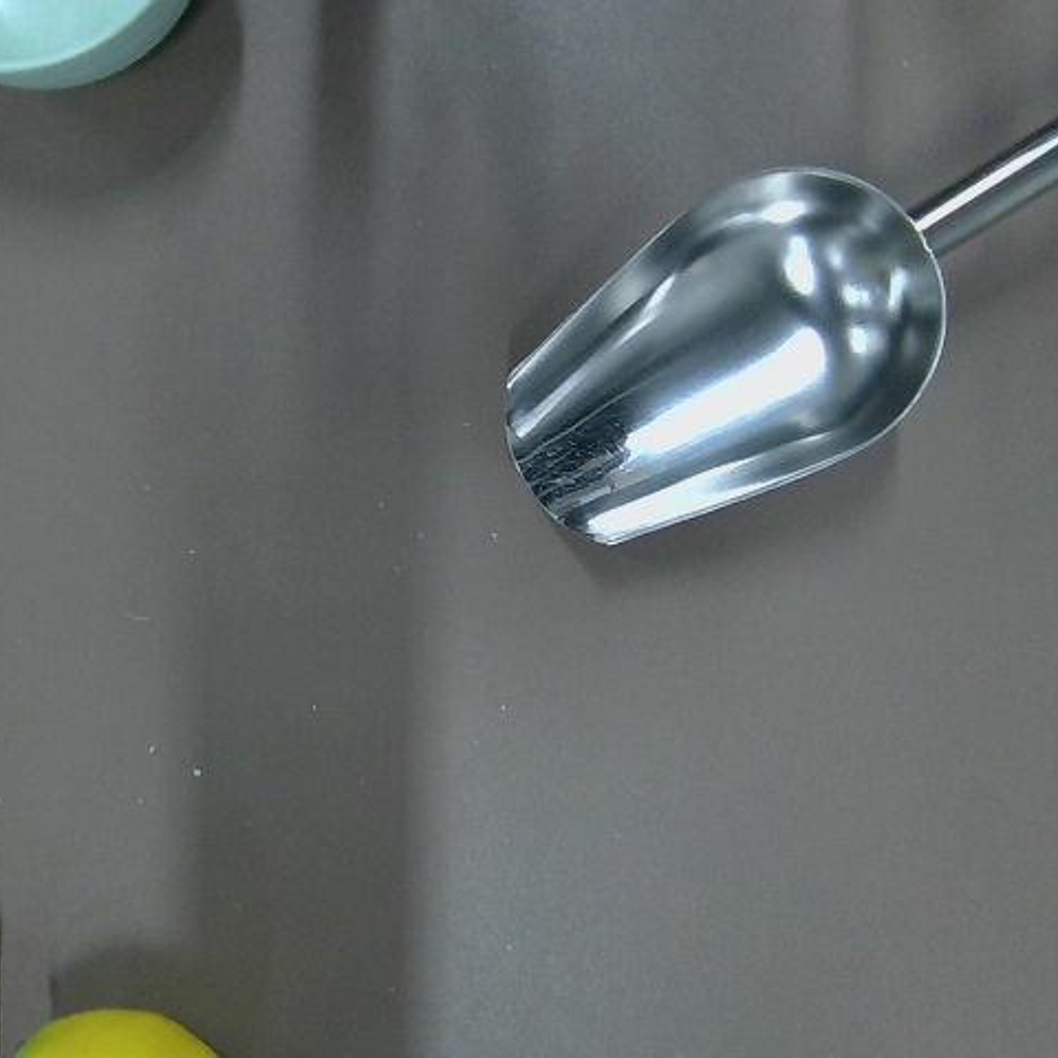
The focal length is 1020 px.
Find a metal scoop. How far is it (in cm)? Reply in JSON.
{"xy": [768, 336], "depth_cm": 34.1}
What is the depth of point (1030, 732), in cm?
35.7
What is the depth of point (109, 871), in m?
0.389
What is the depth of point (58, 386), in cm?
39.5
